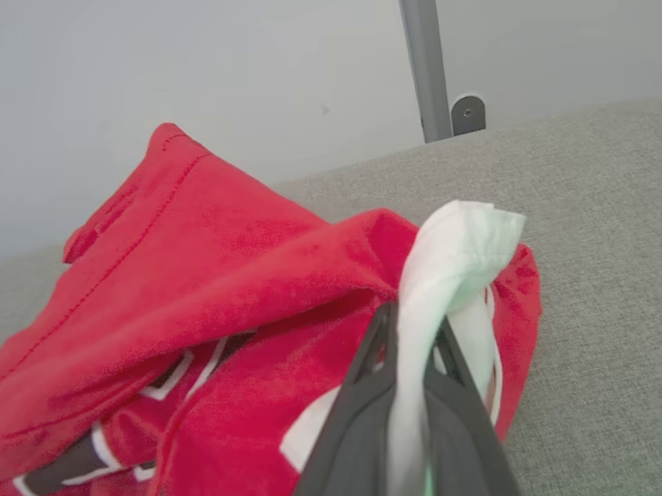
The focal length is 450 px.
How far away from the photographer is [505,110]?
1.744ft

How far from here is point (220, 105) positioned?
0.50 m

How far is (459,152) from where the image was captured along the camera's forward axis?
12.49 inches

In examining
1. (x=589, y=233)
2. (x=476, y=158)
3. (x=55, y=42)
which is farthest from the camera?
(x=55, y=42)

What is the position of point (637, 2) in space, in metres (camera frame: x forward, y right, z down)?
(0.448, 0.342, -0.279)

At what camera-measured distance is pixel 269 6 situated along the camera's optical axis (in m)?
0.44

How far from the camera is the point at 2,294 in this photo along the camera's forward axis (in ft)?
1.11

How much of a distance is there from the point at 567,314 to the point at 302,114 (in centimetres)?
38.8

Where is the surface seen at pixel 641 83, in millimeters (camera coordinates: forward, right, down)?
(517, 397, -212)

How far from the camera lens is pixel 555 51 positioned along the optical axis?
48.4 centimetres

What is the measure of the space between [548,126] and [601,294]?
164 mm

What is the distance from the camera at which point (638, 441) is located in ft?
0.51

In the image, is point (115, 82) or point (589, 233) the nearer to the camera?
point (589, 233)

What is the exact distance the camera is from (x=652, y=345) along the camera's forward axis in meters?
0.18

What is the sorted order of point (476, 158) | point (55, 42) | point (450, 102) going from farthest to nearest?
point (450, 102) > point (55, 42) > point (476, 158)

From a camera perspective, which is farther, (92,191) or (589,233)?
(92,191)

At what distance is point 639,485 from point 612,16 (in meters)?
0.51

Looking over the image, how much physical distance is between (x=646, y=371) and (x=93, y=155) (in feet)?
1.80

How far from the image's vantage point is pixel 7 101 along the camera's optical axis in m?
0.49

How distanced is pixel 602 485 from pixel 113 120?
52.9 cm

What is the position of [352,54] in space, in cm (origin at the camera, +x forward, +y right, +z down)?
(46.7, 2.2, -20.2)

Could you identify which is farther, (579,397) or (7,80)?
(7,80)

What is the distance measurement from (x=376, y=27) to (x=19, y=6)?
0.32 m
